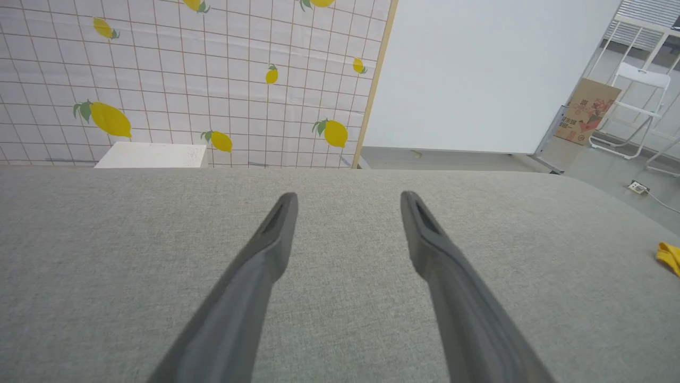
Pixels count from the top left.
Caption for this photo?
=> Two gripper fingers reach over a grey surface in front of a lemon-patterned grid backdrop.
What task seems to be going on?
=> Unclear, nothing is being held
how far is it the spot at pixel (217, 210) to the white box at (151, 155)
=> 60.1 centimeters
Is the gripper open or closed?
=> The gripper is open.
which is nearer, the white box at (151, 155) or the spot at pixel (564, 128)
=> the white box at (151, 155)
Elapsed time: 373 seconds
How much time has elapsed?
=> The elapsed time is 373 seconds.
